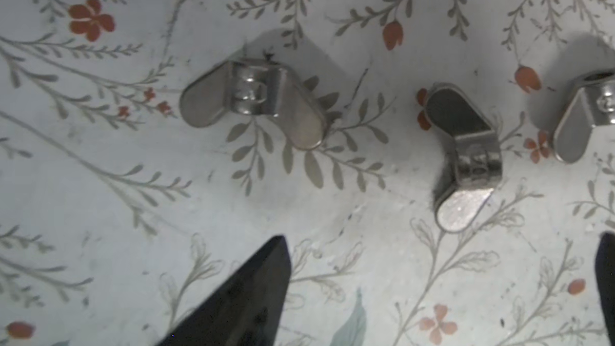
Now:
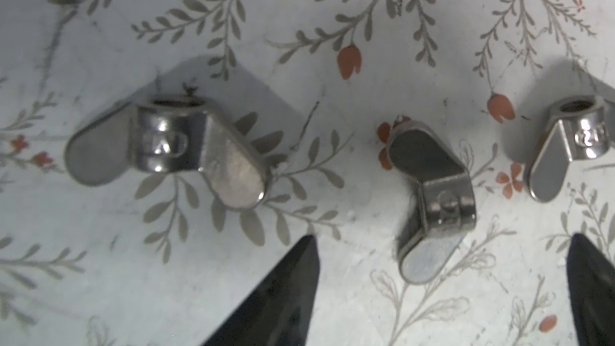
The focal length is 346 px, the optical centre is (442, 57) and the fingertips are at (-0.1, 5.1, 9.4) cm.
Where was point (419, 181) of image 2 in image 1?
[452, 136]
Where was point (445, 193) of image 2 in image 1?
[474, 146]
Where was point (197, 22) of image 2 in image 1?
[274, 2]
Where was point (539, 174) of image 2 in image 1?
[563, 137]
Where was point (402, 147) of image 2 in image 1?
[437, 103]
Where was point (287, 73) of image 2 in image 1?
[342, 44]
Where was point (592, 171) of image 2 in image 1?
out of view
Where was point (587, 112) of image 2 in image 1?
[609, 79]
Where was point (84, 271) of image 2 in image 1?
[190, 197]
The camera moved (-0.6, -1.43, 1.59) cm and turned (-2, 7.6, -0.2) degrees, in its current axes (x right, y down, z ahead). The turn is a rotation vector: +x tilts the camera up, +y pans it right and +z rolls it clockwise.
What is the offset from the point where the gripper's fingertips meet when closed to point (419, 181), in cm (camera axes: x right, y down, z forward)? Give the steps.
Match in image 1: (452, 136)
Lens distortion: small
Without the rotation = (452, 136) rotated by (2, -7.6, 0.2) degrees = (406, 124)
Disparity in y = 124 - 181 = -57 px
Pixels from centre = 124 - 57 = 67 px
Depth = (focal length · move down - pixels from centre · move ahead) / disparity = (346 · (-1.43) - 67 · 1.59) / (-57) = (-494.78 - 106.53) / (-57) = -601.31 / (-57) = 10.5 cm
Right of the camera ≈ -0.7 cm
Down from the camera ≈ 3.5 cm
From the fingertips = (right, down, depth) - fingertips = (-0.7, 3.5, 10.5) - (-0.1, 5.1, 9.4) = (-0.6, -1.6, 1.1) cm
Is that point where the fingertips would close? no
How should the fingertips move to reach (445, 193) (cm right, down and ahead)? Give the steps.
Match in image 1: (474, 146)
Lens distortion: small
Without the rotation = (474, 146) rotated by (2, -7.6, 0.2) degrees = (428, 133)
Disparity in y = 133 - 193 = -60 px
Pixels from centre = 133 - 57 = 76 px
Depth = (focal length · move down - pixels from centre · move ahead) / disparity = (346 · (-1.43) - 76 · 1.59) / (-60) = (-494.78 - 120.84) / (-60) = -615.62 / (-60) = 10.3 cm
Right of the camera ≈ 0.1 cm
Down from the camera ≈ 3.8 cm
From the fingertips = (right, down, depth) - fingertips = (0.1, 3.8, 10.3) - (-0.1, 5.1, 9.4) = (0.2, -1.3, 0.9) cm
Is that point where the fingertips would close? maybe
